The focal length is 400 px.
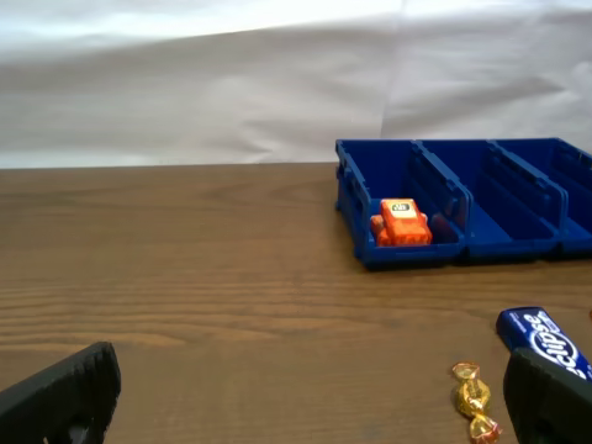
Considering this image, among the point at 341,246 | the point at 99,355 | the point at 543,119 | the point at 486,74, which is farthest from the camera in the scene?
the point at 543,119

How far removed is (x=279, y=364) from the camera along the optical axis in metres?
0.300

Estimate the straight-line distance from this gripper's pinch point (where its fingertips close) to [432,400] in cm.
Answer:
22.0

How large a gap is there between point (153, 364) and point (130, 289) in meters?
0.096

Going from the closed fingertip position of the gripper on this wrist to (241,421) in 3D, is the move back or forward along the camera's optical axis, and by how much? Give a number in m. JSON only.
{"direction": "forward", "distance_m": 0.164}

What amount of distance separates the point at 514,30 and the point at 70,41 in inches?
23.49

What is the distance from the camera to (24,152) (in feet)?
1.902

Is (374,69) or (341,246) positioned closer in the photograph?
(341,246)

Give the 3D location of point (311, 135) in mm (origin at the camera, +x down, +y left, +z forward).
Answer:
(-131, -24, 602)

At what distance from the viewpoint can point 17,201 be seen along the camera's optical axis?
505mm

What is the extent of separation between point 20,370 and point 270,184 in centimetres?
35.3

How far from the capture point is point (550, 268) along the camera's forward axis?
406 mm

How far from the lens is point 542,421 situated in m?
0.075

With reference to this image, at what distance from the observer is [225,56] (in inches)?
21.09

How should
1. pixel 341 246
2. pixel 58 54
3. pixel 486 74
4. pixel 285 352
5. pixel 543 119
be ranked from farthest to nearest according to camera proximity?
pixel 543 119 → pixel 486 74 → pixel 58 54 → pixel 341 246 → pixel 285 352

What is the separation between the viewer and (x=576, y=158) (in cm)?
46.9

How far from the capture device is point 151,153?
0.596 m

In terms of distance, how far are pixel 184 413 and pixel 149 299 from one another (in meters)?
0.124

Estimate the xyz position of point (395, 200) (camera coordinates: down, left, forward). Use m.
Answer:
(-0.023, -0.104, 0.416)

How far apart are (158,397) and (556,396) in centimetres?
26.3

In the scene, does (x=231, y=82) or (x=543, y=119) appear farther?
(x=543, y=119)

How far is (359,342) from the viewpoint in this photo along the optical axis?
1.045 feet

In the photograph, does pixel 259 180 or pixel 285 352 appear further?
pixel 259 180

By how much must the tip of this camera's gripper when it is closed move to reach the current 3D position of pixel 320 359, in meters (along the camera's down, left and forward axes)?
(0.069, -0.016, 0.207)

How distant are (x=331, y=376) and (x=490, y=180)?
330 millimetres

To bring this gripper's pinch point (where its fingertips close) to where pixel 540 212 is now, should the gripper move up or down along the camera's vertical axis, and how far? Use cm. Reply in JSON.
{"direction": "up", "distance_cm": 4.6}

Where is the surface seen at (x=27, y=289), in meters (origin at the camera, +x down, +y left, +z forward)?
(0.062, 0.246, 0.368)
